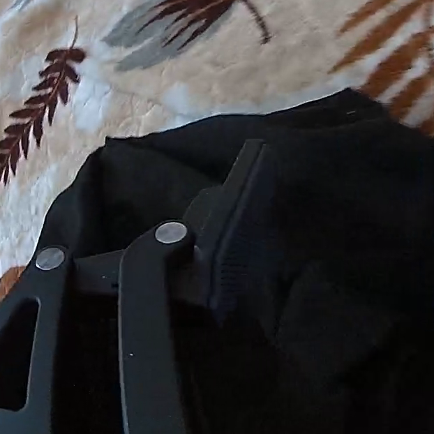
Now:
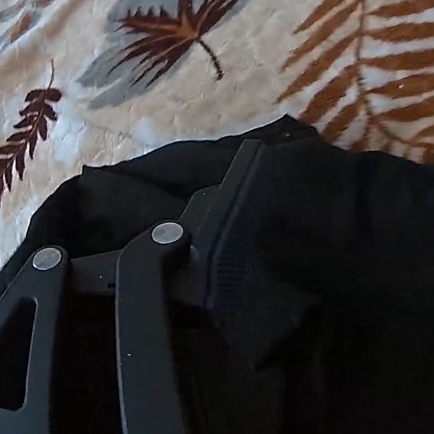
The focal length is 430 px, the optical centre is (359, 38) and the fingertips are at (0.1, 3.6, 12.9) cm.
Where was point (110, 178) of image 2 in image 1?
[137, 153]
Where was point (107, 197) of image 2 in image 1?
[133, 173]
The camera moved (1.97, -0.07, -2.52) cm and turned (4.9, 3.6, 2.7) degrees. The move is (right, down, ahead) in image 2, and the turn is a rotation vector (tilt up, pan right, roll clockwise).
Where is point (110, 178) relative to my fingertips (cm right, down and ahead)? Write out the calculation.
Match in image 1: (137, 153)
Lens distortion: too large to triangulate
Depth ≈ 17.4 cm
Right of the camera ≈ -12.0 cm
Down from the camera ≈ 6.7 cm
From the fingertips = (right, down, depth) − fingertips = (-12.0, 6.7, 17.4) − (0.1, 3.6, 12.9) = (-12.1, 3.1, 4.5) cm
Is that point where the fingertips would close? no
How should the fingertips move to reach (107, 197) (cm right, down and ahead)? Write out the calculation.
Match in image 1: (133, 173)
Lens distortion: too large to triangulate
Depth ≈ 16.6 cm
Right of the camera ≈ -11.8 cm
Down from the camera ≈ 7.4 cm
From the fingertips = (right, down, depth) − fingertips = (-11.8, 7.4, 16.6) − (0.1, 3.6, 12.9) = (-11.9, 3.8, 3.7) cm
Is that point where the fingertips would close? no
